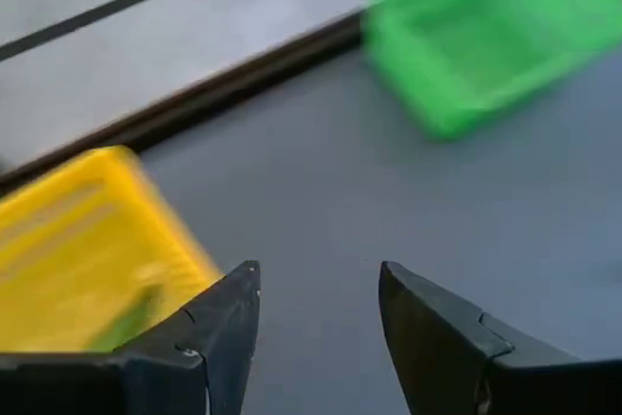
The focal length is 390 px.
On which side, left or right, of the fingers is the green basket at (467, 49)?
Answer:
right
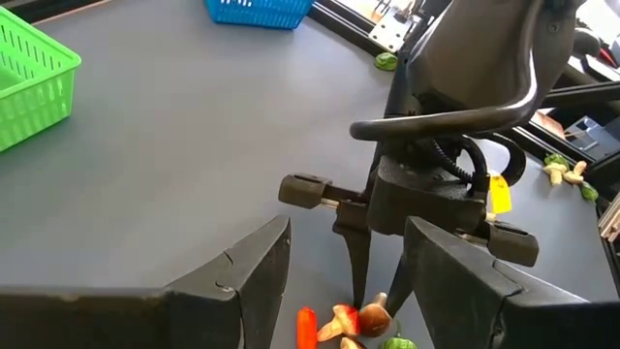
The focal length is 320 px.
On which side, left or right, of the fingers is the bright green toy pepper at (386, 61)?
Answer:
right
